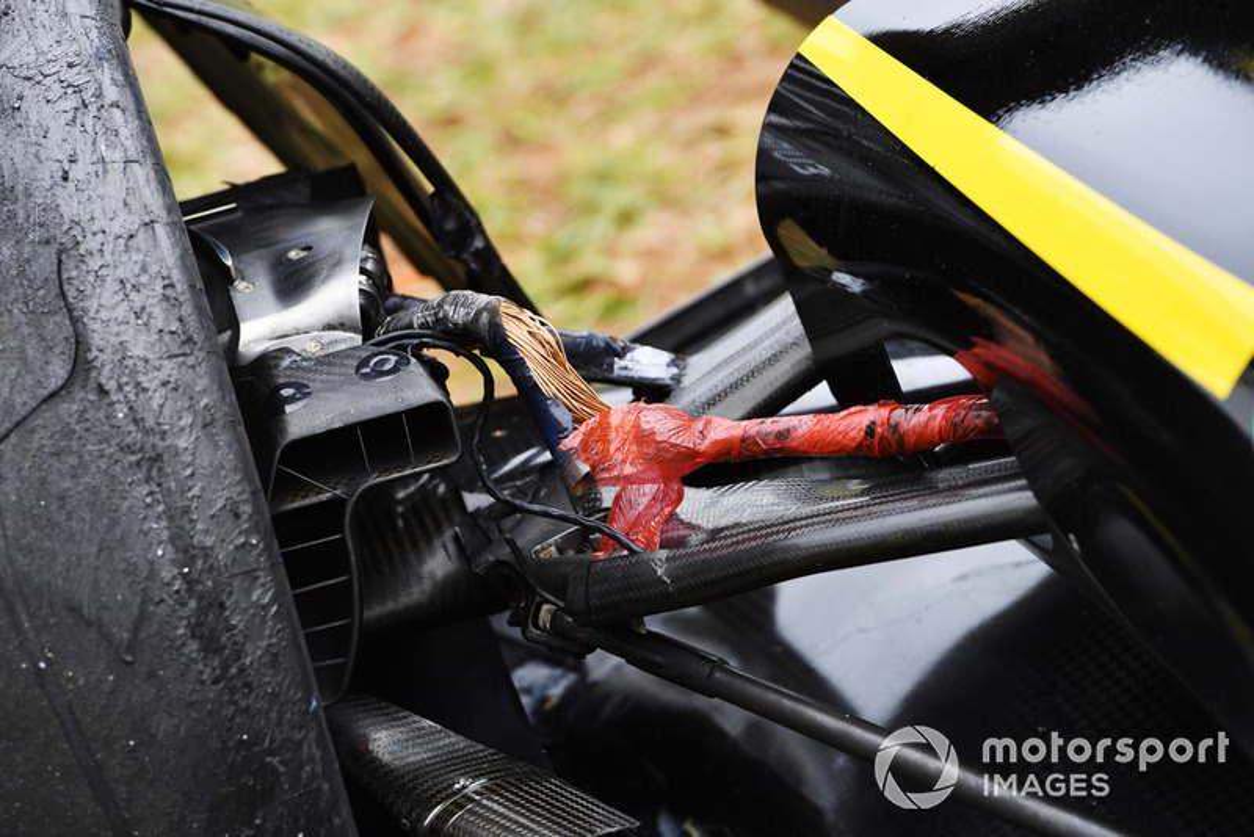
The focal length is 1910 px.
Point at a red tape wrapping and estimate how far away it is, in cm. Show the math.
Position in the image: (712, 439)
Endpoints: (565, 449), (991, 411)
Apparent size = √((991 − 565)² + (449 − 411)²) = 428 px
Physical size ≈ 24.0 cm
Depth = focal length × physical size / apparent size = 1910 × 24.0 / 428 = 107.1 cm
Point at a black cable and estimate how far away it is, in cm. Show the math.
Position in the image: (477, 436)
Endpoints: (405, 333), (634, 552)
Apparent size = √((634 − 405)² + (552 − 333)²) = 317 px
Physical size ≈ 18.6 cm
Depth = focal length × physical size / apparent size = 1910 × 18.6 / 317 = 112.1 cm
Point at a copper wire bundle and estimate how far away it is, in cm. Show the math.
Position in the image: (549, 361)
Endpoints: (502, 301), (593, 416)
Apparent size = √((593 − 502)² + (416 − 301)²) = 147 px
Physical size ≈ 8.6 cm
Depth = focal length × physical size / apparent size = 1910 × 8.6 / 147 = 111.7 cm
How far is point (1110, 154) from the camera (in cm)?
96.4
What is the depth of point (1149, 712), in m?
1.097
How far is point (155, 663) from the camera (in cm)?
91.2
